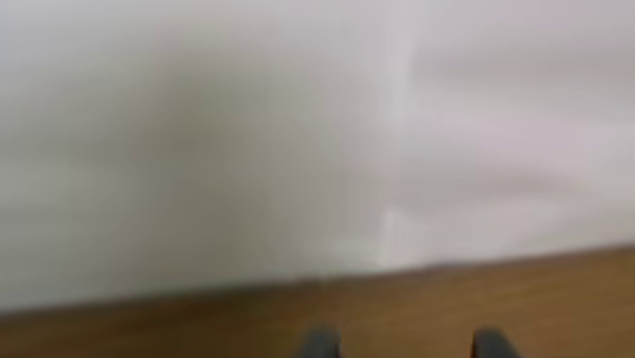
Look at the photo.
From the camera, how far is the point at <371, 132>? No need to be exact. 38 cm
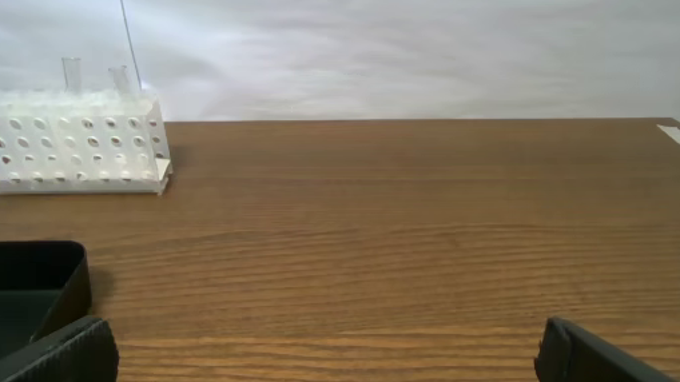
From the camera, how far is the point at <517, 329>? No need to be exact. 32 cm
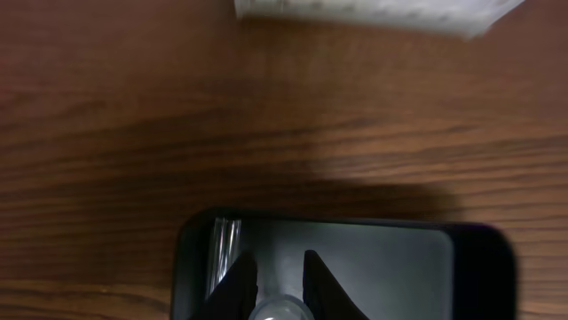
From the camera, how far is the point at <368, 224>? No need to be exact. 19 cm
